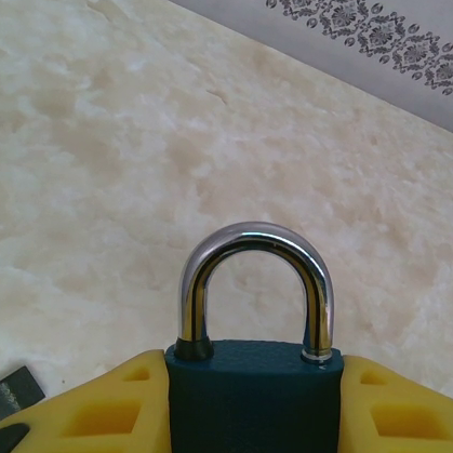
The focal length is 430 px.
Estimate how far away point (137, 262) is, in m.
0.384
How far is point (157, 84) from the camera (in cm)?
46.4
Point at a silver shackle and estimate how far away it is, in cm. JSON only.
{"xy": [266, 237], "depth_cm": 8.1}
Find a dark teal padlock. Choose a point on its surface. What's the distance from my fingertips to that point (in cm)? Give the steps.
Where the fingertips would meet: at (254, 382), depth ≈ 9.4 cm
Dark teal padlock: at (254, 404), depth ≈ 8.0 cm
Ahead = object depth − fingertip depth = 8.0 − 9.4 = -1.4 cm
Right of the fingertips ≈ 0.0 cm
Down from the fingertips ≈ -0.1 cm
Distance = √(ahead² + right² + down²) = √((-1.4)² + 0.0² + (-0.1)²) = 1.4 cm
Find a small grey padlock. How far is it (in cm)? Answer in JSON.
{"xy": [16, 391], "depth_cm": 30.1}
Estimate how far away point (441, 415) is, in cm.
6.7
